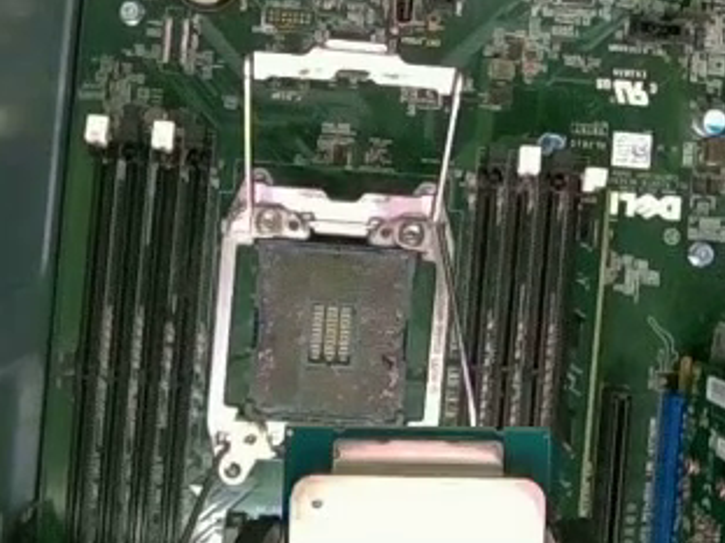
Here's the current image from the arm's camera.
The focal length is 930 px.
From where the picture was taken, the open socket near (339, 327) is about 0.303 m away.
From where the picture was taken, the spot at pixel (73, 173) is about 0.296 m away.
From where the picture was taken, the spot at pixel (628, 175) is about 0.304 m away.
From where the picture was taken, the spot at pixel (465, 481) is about 0.153 m away.
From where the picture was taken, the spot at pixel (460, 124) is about 0.301 m away.
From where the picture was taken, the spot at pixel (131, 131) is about 0.285 m away.
